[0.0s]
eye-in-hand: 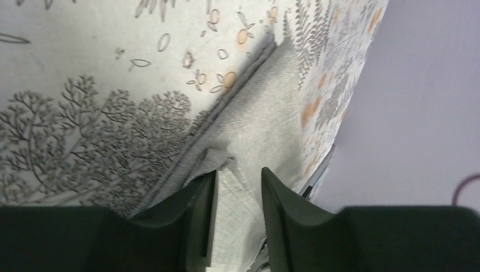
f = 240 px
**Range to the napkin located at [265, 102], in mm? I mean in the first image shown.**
158 mm

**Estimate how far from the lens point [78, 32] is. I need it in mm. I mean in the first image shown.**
68 mm

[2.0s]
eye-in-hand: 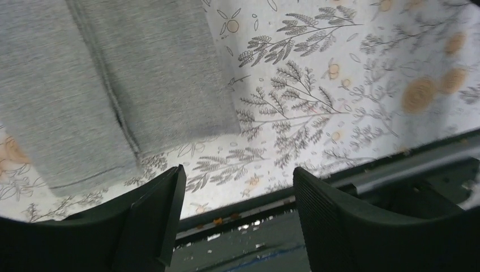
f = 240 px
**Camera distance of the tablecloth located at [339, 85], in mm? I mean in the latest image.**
228 mm

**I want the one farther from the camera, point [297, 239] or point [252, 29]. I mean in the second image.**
point [297, 239]

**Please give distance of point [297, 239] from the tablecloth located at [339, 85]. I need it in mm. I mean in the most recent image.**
189 mm

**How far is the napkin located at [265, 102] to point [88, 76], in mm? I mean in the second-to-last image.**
105 mm

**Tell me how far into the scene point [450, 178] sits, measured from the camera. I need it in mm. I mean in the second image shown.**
303 mm

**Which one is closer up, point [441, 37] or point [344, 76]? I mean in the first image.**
point [344, 76]

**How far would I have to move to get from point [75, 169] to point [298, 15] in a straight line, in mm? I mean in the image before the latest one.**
171 mm

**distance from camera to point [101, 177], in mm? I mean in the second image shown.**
215 mm

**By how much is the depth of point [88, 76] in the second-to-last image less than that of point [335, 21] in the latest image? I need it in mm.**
128 mm

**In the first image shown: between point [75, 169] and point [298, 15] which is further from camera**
point [298, 15]

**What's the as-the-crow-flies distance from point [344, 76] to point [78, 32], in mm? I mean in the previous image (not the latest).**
438 mm

